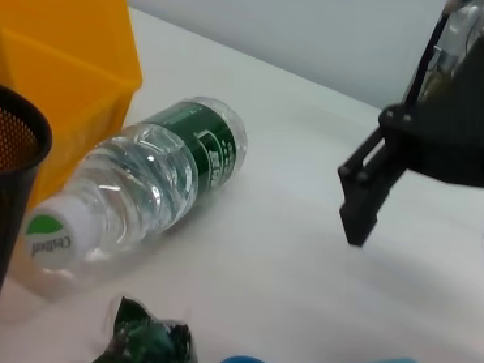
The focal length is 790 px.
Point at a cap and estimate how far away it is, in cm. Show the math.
Pixel: (61, 230)
Edges: (29, 255), (89, 209)
Apparent span = sqrt((89 - 29)**2 + (255 - 209)**2) = 76 px
True span ~ 3.5 cm
Distance = focal length * true span / apparent span = 790 * 3.5 / 76 = 36.4 cm
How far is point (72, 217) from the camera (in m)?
0.36
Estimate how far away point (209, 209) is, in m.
0.50
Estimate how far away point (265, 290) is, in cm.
44.1
